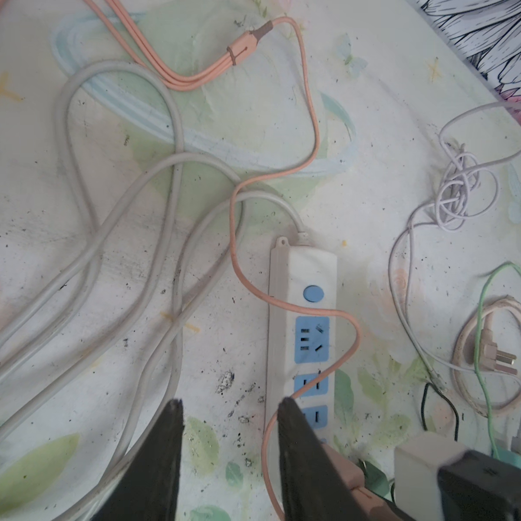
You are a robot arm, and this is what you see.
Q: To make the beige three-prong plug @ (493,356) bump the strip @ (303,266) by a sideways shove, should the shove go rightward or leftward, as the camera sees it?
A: leftward
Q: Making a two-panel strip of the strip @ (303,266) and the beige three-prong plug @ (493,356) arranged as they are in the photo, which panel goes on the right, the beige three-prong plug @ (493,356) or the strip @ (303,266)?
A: the beige three-prong plug
